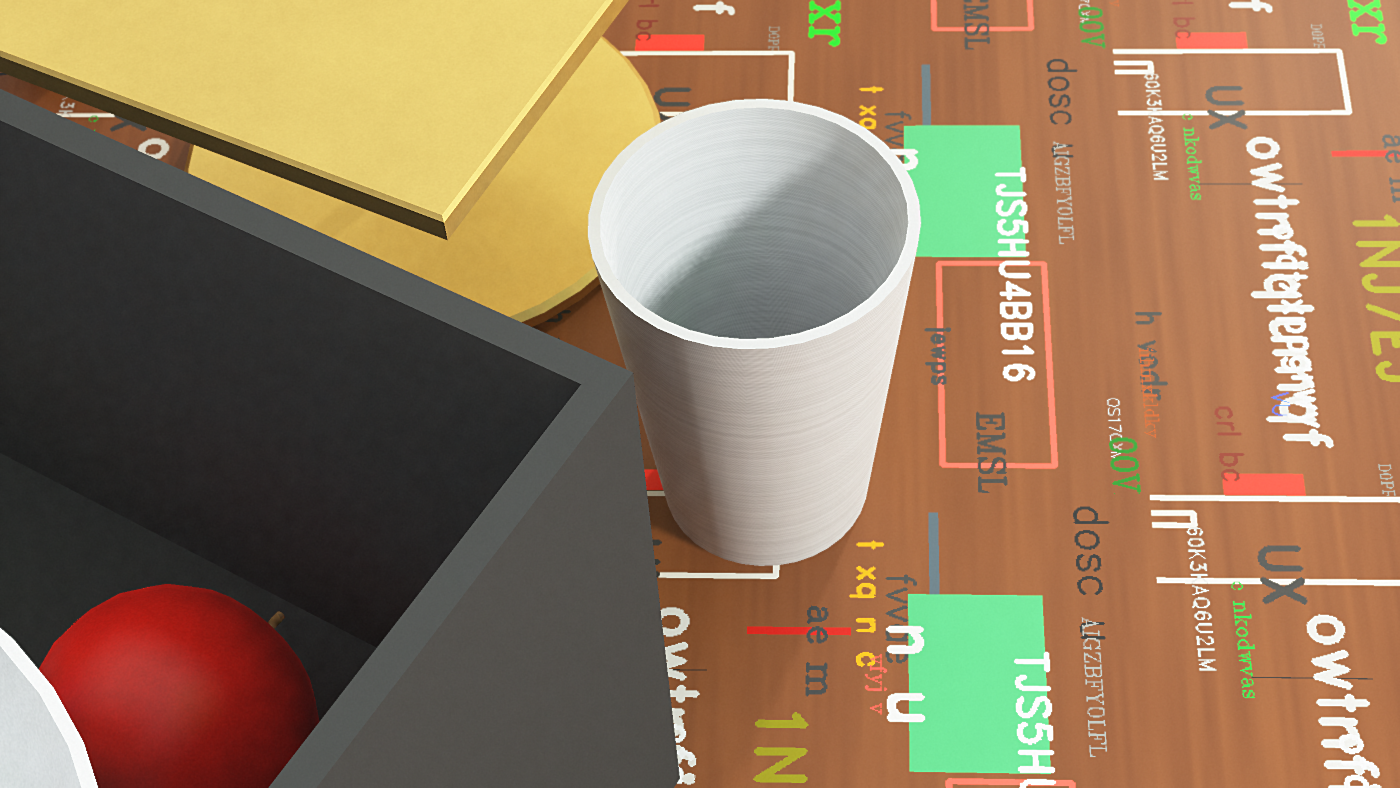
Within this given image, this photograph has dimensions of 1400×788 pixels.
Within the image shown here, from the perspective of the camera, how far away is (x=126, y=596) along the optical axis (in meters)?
0.588

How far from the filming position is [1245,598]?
0.649 m

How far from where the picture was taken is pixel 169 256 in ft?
1.791

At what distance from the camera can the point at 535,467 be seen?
476 millimetres

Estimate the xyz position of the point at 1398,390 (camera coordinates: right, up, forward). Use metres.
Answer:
(0.198, 0.001, 0.688)

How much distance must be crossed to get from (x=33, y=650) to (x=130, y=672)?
0.100 m

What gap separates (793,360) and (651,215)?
0.072 m

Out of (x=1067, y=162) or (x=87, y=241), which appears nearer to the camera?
(x=87, y=241)

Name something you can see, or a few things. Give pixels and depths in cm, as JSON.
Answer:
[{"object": "cup", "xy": [758, 266], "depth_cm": 65.5}]

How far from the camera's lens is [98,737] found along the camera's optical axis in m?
0.563

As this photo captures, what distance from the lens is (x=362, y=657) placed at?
2.125 ft

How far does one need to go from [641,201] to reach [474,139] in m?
0.079

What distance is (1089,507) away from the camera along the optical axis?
26.35 inches

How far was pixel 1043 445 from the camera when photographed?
68.3 cm

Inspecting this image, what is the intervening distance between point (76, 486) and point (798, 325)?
0.208 metres

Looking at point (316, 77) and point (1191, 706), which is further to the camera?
point (1191, 706)

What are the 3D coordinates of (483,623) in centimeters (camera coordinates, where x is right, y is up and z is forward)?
(-4.2, -4.5, 47.3)

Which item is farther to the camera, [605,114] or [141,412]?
[605,114]
